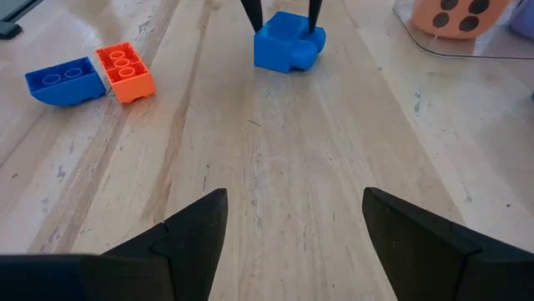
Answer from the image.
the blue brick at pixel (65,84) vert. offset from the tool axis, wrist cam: Up 1.3 inches.
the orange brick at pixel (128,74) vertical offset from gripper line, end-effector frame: Up 1.5 inches.
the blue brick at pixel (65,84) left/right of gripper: Left.
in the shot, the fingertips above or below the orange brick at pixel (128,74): Below.
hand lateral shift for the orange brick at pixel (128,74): Left 5.0 inches.
